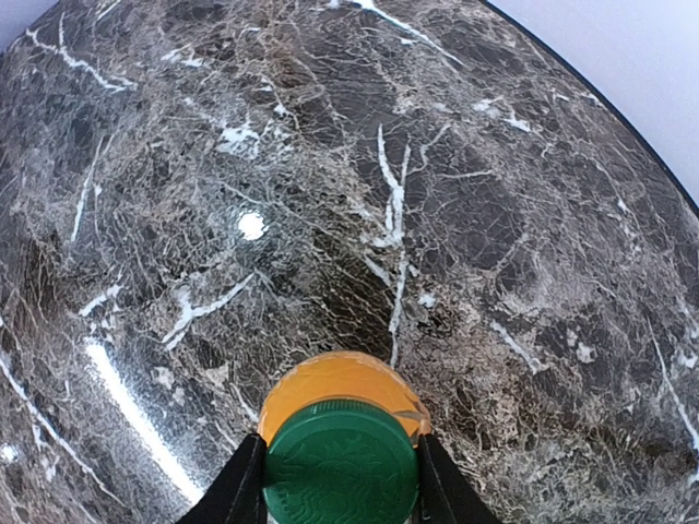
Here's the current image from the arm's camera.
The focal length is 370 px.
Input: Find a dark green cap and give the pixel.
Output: (341, 464)
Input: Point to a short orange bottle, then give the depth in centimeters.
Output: (340, 382), 11 cm
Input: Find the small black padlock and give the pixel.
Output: Small black padlock not found
